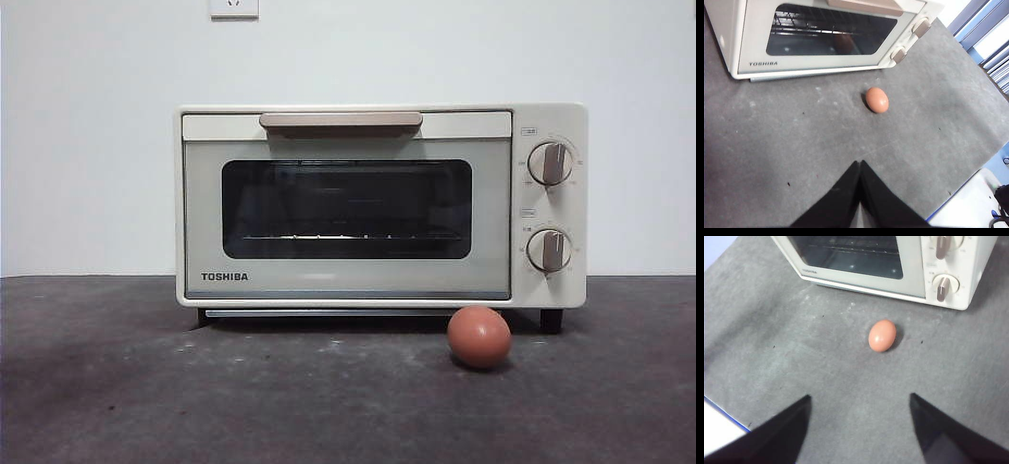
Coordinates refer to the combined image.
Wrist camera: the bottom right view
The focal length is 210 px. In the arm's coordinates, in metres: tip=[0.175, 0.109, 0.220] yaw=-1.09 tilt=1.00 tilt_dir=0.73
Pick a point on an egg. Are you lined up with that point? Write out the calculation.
Egg: at (883, 334)
Spot straight below the gripper: (914, 452)
Error right in the image ~ -0.020 m
Error up in the image ~ 0.166 m
Image right, in the arm's axes = (cos(yaw), sin(yaw)) = (cos(-1.09), sin(-1.09)) = (0.462, -0.887)
Image up, in the arm's axes = (-sin(yaw), cos(yaw)) = (0.887, 0.462)
Move = error right * image right + error up * image up = -0.020 * (0.462, -0.887) + 0.166 * (0.887, 0.462) = (0.138, 0.094) m
Target = tip + move = (0.175, 0.109) + (0.138, 0.094) = (0.313, 0.203) m
Distance to move = sqrt(0.138**2 + 0.094**2) = 0.167 m
Lined up (within 0.02 m)? 0.167 >= 0.02, so no
